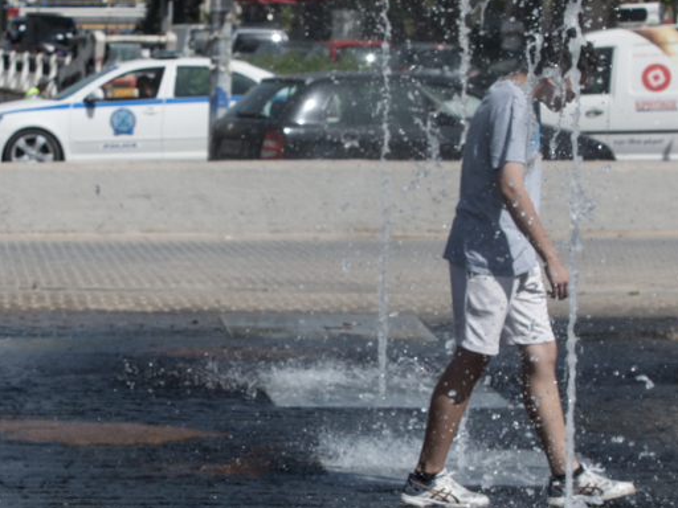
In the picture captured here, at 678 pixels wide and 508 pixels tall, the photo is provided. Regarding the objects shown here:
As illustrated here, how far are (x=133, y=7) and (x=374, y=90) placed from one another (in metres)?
50.1

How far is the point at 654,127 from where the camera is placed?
18204mm

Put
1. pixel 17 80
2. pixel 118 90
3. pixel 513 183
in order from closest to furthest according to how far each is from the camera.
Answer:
1. pixel 513 183
2. pixel 118 90
3. pixel 17 80

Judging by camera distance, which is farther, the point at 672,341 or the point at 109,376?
the point at 672,341

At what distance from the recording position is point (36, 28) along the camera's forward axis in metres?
48.0

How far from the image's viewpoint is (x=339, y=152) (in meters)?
14.7

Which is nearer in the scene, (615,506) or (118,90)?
(615,506)

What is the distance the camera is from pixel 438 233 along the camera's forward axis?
12.7 m

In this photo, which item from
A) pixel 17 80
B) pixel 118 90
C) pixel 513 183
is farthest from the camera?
pixel 17 80

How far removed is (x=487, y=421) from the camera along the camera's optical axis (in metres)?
7.02

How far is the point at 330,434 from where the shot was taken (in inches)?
262

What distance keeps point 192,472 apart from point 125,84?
1280 cm

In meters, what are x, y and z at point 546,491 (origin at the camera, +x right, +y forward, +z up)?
(0.75, 5.73, -0.86)

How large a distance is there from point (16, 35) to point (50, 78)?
1551 cm

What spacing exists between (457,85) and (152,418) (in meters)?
10.6

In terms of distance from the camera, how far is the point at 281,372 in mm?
7894

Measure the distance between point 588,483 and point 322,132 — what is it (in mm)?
9448

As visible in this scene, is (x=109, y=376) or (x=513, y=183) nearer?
(x=513, y=183)

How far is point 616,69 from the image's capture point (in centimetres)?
1843

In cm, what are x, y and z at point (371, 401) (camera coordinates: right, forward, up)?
(15, 734, -70)

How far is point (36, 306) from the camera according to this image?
940 centimetres

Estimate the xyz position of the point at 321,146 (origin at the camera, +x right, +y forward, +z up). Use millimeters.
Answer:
(-172, 14728, 1037)

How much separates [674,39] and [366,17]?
15209 millimetres
